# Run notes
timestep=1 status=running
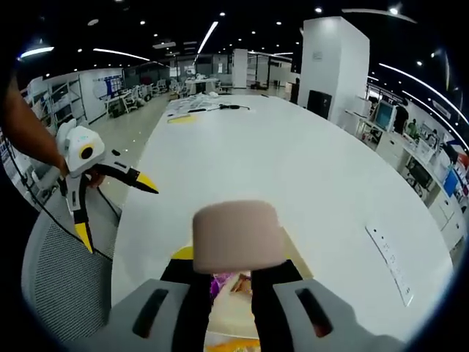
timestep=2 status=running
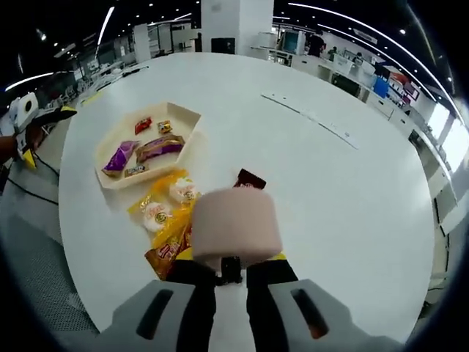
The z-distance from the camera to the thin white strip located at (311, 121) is 32 cm.
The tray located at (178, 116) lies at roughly 28 cm from the camera.
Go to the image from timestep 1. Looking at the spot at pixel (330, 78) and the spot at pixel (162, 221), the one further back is the spot at pixel (330, 78).
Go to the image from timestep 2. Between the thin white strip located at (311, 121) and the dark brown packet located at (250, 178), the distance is 25 cm.
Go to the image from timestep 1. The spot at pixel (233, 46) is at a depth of 504 cm.
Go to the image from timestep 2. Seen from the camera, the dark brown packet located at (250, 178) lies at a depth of 20 cm.
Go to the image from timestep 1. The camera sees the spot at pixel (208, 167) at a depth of 46 cm.
